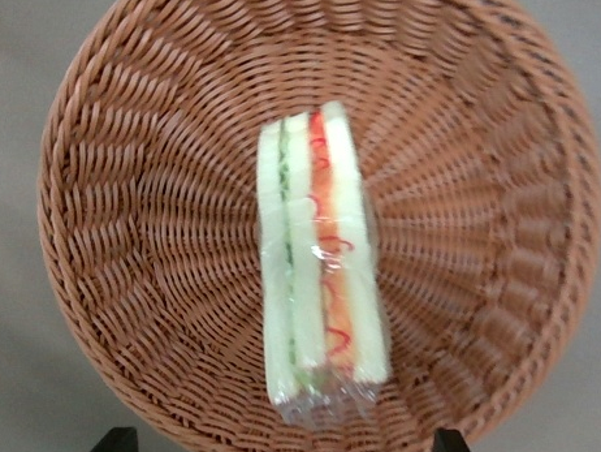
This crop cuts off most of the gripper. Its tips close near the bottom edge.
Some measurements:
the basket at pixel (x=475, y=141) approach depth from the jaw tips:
14 centimeters
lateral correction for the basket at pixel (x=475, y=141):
right
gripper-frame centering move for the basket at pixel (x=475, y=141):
10 centimeters right and 11 centimeters up
